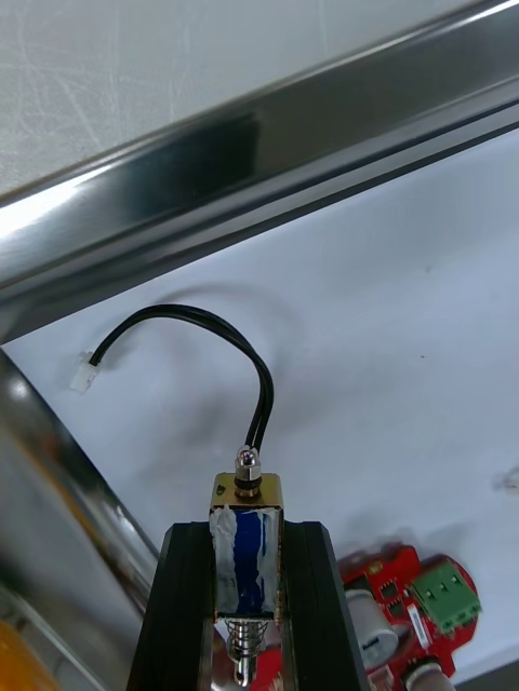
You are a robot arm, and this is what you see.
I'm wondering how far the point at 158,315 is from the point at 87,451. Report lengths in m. Approx. 0.044 m
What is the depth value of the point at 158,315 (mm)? Approx. 101 mm
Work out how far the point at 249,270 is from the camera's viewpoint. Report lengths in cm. Approx. 10.0 cm
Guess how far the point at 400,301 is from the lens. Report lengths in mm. Approx. 109 mm
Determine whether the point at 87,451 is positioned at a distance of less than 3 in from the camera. No
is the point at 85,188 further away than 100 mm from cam No
